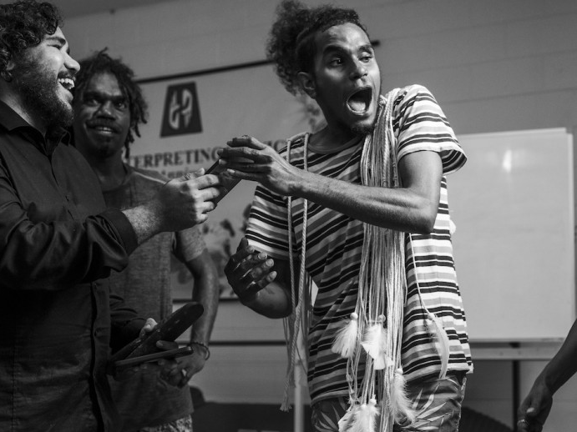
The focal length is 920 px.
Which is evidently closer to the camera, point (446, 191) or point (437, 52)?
point (446, 191)

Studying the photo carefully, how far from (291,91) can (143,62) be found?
3.71 metres

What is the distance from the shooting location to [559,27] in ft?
14.1

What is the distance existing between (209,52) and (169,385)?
10.4ft

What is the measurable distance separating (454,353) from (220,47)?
154 inches

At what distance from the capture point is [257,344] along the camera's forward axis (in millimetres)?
4907

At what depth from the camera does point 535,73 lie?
4.33 m

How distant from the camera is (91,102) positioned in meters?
2.67

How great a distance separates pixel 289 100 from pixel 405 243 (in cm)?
337

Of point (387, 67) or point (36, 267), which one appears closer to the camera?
point (36, 267)

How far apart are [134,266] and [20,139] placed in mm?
806

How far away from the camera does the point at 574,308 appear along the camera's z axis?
12.1 feet

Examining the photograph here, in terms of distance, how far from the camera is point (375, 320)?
5.10 ft

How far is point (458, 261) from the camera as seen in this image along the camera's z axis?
3.85 meters

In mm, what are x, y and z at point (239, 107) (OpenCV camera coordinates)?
(-265, -594, 5073)

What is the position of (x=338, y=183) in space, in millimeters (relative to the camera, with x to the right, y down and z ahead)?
(83, -54, 1505)

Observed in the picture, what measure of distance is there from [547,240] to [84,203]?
233cm

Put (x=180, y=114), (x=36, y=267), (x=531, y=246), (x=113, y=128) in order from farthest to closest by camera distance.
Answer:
(x=180, y=114), (x=531, y=246), (x=113, y=128), (x=36, y=267)

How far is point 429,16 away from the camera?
15.2ft

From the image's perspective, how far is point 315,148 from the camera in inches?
69.7

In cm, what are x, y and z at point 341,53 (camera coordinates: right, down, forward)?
(10, -30, 173)

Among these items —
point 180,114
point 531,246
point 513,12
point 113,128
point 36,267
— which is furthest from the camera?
point 180,114

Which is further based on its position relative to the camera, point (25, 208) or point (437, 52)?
point (437, 52)
